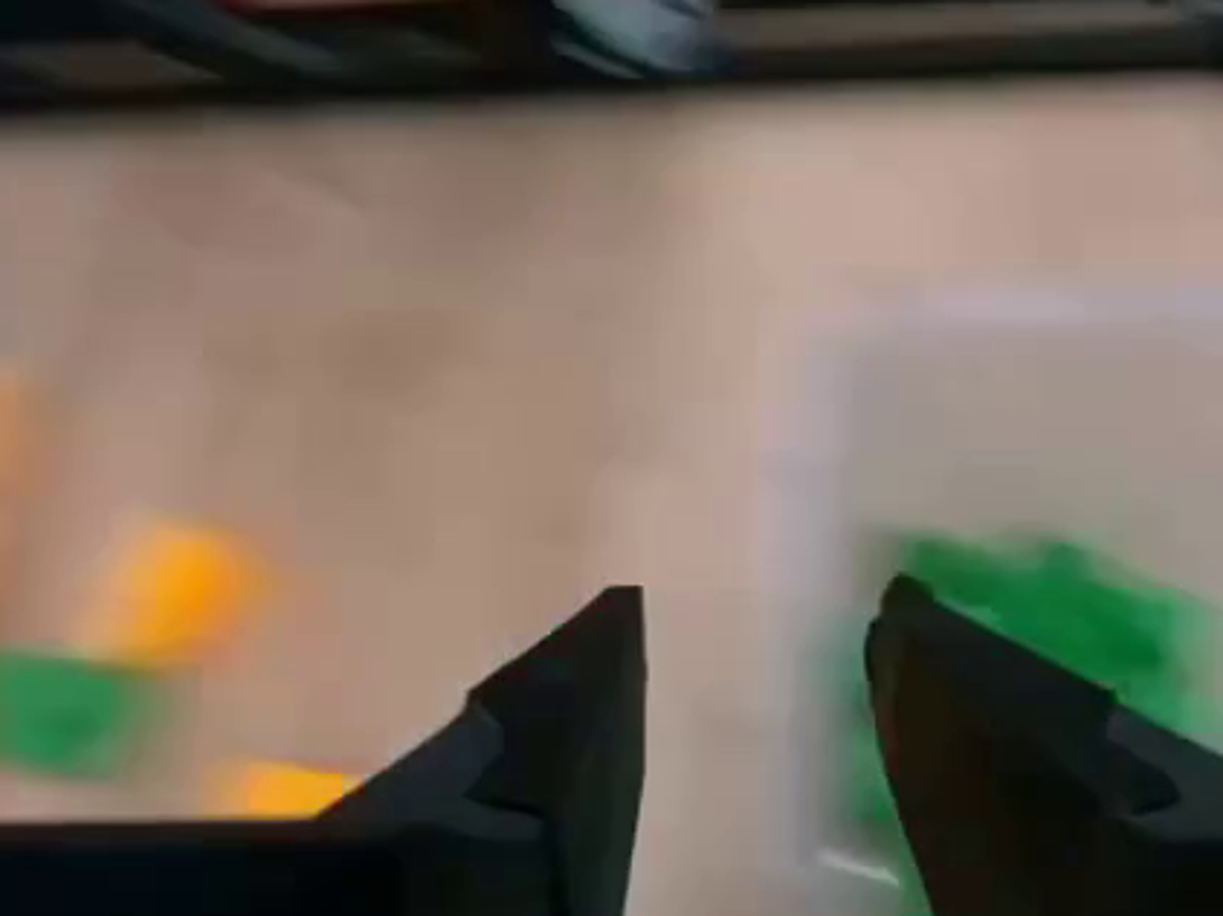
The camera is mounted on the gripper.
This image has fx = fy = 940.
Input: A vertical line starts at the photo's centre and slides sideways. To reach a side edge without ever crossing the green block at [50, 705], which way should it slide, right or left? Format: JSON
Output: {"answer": "right"}
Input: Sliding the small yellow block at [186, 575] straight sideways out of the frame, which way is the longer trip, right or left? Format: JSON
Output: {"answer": "right"}
